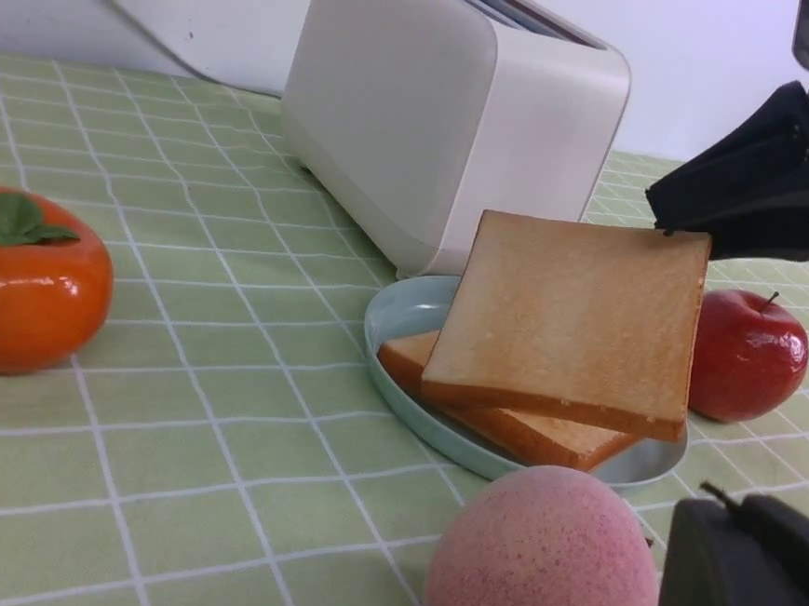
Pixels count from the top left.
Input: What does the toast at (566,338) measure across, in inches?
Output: About 4.6 inches.
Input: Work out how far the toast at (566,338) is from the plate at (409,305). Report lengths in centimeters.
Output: About 13.3 centimeters.
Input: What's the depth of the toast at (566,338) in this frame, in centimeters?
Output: About 38.5 centimeters.
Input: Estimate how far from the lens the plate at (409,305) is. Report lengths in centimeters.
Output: About 49.6 centimeters.
